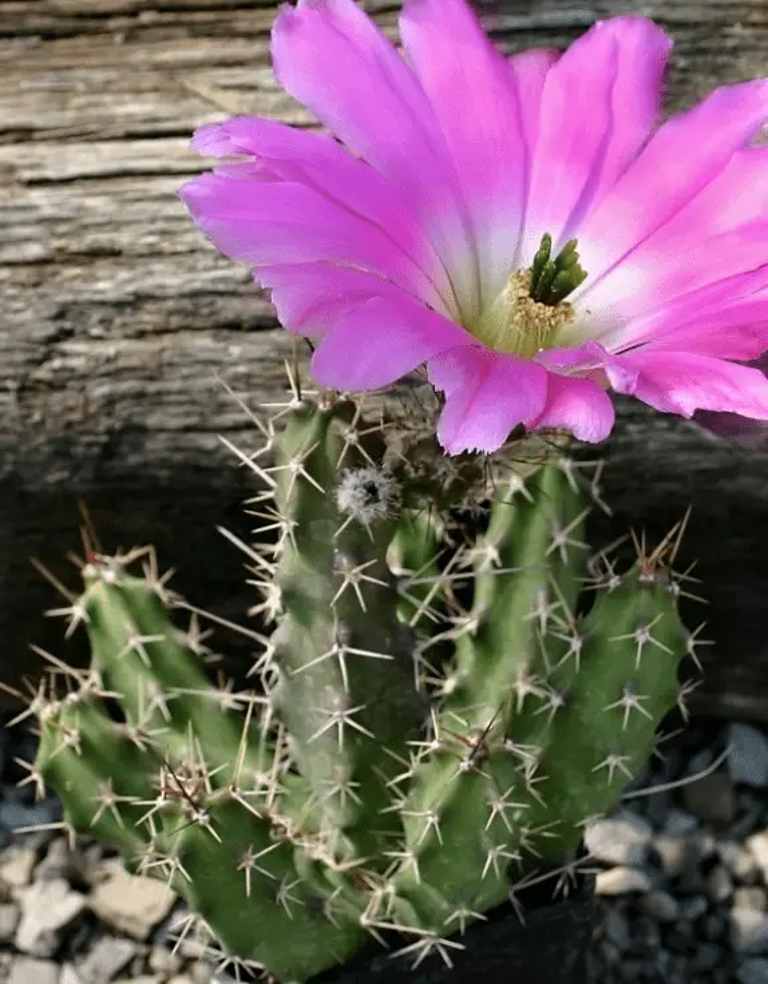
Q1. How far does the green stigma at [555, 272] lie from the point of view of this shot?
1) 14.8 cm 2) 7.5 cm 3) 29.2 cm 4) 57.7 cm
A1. 3

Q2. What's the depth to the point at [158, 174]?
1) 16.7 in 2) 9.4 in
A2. 1

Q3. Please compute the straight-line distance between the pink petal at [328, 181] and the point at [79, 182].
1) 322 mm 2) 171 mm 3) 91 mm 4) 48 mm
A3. 2

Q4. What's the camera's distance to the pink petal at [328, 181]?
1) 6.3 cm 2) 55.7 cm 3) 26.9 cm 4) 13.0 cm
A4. 3

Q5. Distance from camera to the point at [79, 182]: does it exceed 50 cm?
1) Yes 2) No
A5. 2

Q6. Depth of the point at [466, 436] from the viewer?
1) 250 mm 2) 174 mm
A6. 1

